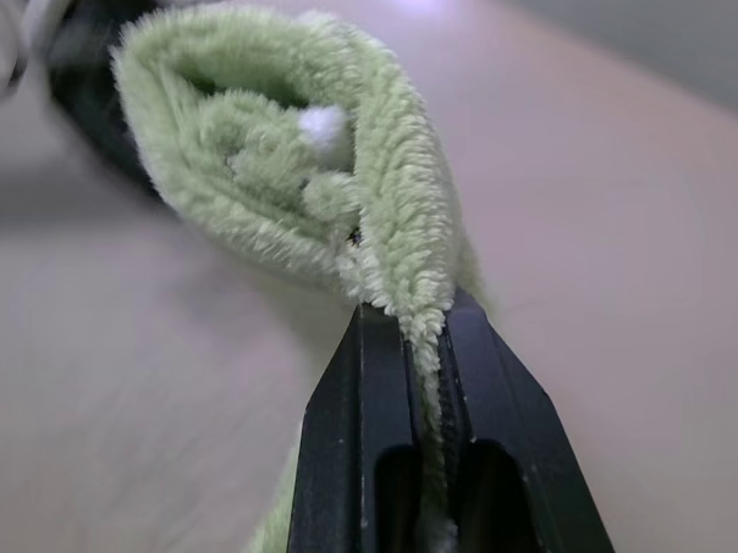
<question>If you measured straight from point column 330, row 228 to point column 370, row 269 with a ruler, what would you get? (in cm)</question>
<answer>1.3</answer>
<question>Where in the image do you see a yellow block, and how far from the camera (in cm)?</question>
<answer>not in this picture</answer>
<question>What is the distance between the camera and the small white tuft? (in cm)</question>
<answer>8.8</answer>
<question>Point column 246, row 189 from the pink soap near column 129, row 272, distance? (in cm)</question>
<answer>not in view</answer>
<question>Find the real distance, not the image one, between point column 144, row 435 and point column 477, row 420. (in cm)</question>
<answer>16.6</answer>
